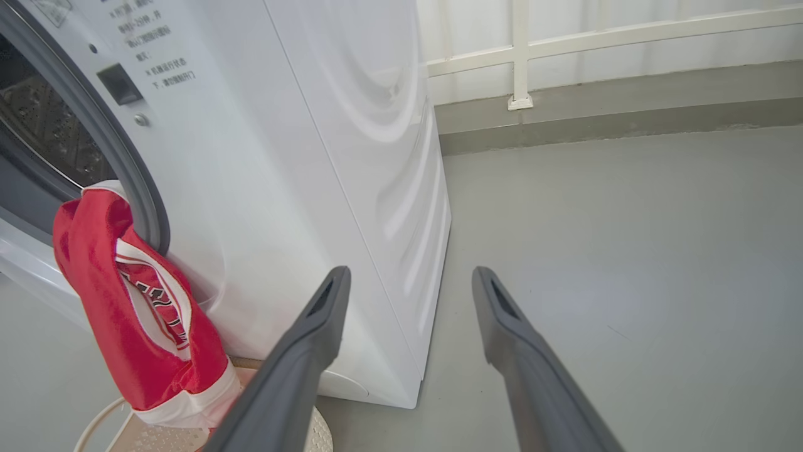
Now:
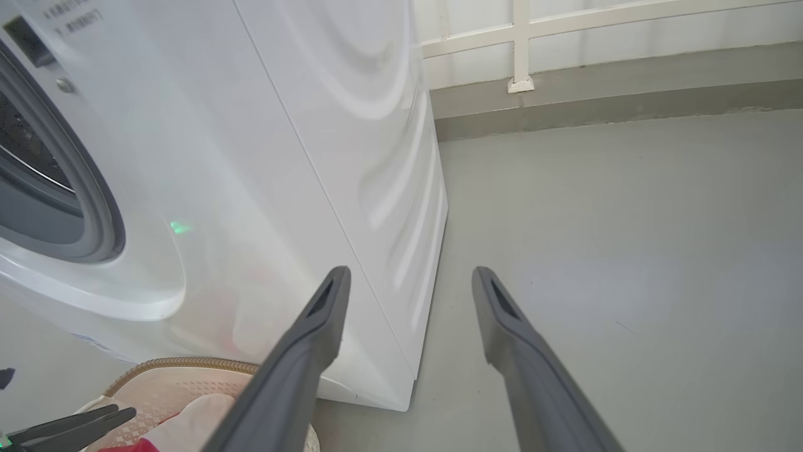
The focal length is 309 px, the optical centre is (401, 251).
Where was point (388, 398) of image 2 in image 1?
[397, 396]
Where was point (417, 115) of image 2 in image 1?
[424, 135]
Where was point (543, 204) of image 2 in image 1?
[542, 216]
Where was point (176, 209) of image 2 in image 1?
[229, 222]
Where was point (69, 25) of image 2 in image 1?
[165, 80]
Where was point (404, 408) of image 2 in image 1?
[412, 406]
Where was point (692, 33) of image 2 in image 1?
[685, 53]
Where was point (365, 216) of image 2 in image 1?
[380, 228]
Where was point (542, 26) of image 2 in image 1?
[540, 48]
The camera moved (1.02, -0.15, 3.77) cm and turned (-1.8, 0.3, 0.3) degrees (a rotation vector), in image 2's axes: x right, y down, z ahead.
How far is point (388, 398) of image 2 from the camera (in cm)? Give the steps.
Same point in image 1: (397, 396)
Lens distortion: small
With the camera's turn undone = (397, 396) rotated by (1.8, -0.3, -0.3) degrees = (396, 384)
Parallax in y = 384 - 398 = -14 px
Pixels from centre = 384 - 251 = 133 px
Depth = (focal length × move down - pixels from centre × move ahead) / parallax = (309 × (-0.15) - 133 × 3.77) / (-14) = (-46.35 - 501.41) / (-14) = -547.76 / (-14) = 39.1 cm
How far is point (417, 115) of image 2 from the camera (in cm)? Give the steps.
Same point in image 1: (424, 135)
Lens distortion: small
With the camera's turn undone = (424, 135) rotated by (1.8, -0.3, -0.3) degrees = (422, 124)
Parallax in y = 124 - 115 = 9 px, too small to triangulate
Depth by eye ≈ 48.5 cm
